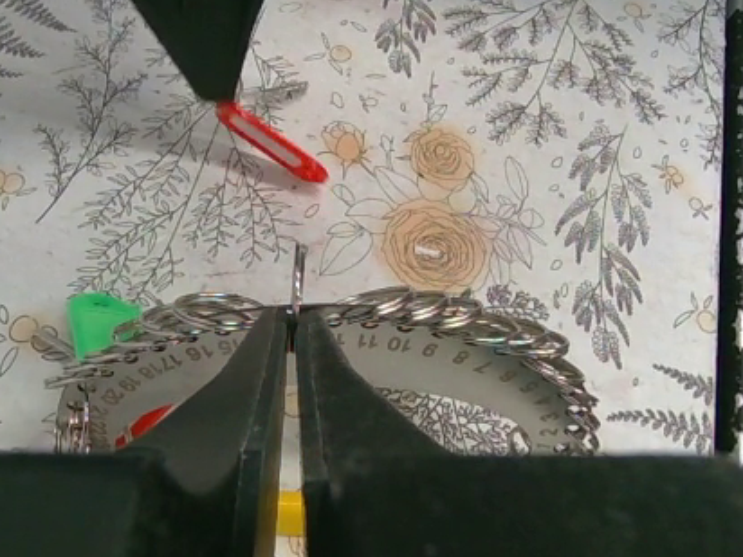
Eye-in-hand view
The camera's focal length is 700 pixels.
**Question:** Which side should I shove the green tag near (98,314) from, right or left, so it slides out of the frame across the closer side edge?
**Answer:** right

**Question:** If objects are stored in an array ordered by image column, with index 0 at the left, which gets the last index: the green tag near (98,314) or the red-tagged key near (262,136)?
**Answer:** the red-tagged key

